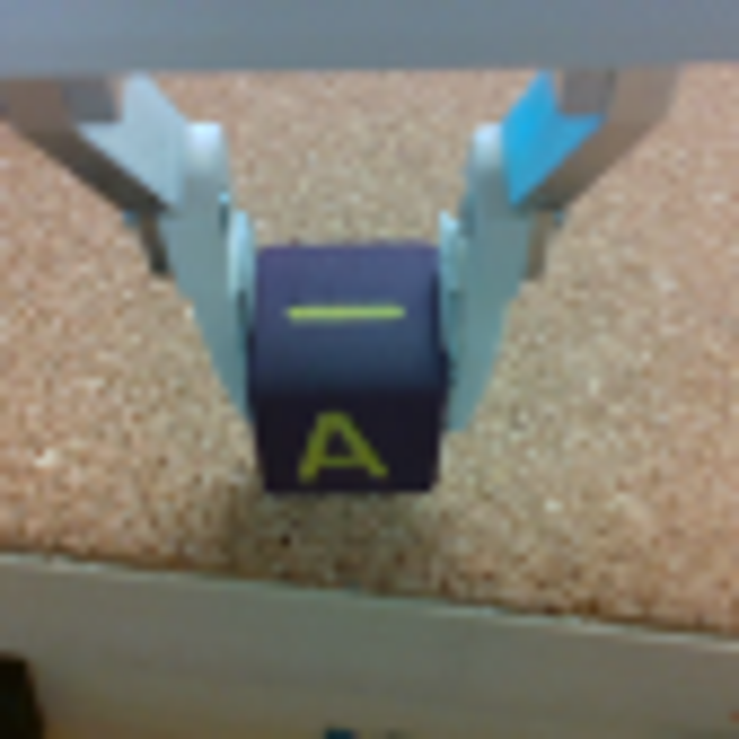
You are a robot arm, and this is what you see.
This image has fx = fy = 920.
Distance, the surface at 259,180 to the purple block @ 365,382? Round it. ~6 inches
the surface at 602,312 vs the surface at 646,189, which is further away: the surface at 646,189
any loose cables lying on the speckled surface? No, there are no cables on the surface.
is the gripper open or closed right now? It's partly closed, with the fingers on either side of a dark block.
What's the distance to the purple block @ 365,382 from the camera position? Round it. ~7 inches
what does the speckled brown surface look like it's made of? Cork or particle board
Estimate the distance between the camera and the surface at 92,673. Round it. ~9 inches
